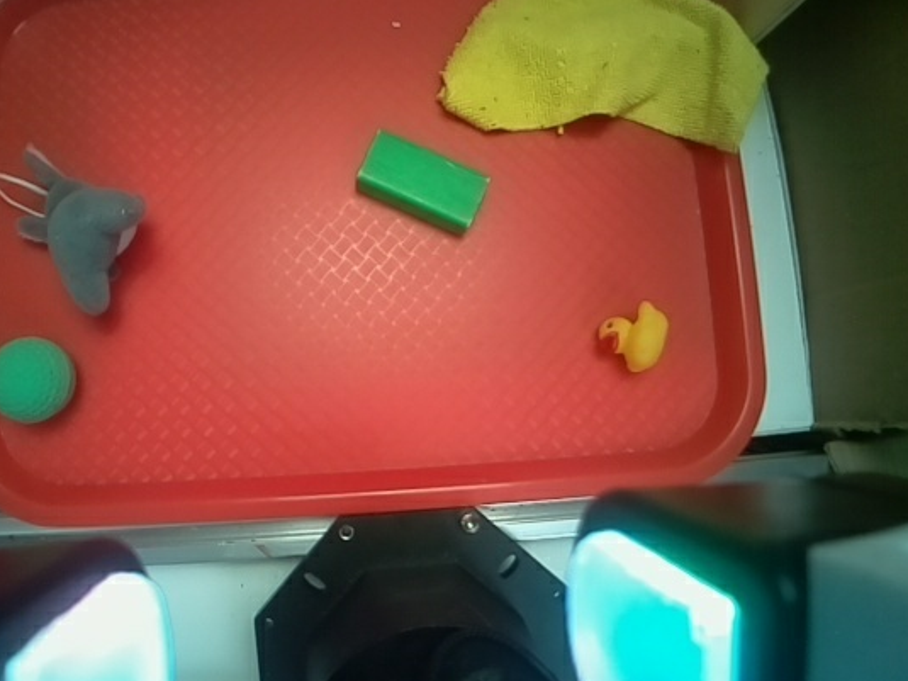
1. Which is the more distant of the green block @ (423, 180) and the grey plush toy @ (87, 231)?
The green block.
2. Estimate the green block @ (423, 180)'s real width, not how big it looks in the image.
Around 3.1 cm.
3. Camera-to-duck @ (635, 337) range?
Around 26.2 cm.
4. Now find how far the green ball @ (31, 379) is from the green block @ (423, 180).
Around 20.7 cm.
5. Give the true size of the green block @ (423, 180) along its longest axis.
Around 6.1 cm.
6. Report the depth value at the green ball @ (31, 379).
Around 25.1 cm.
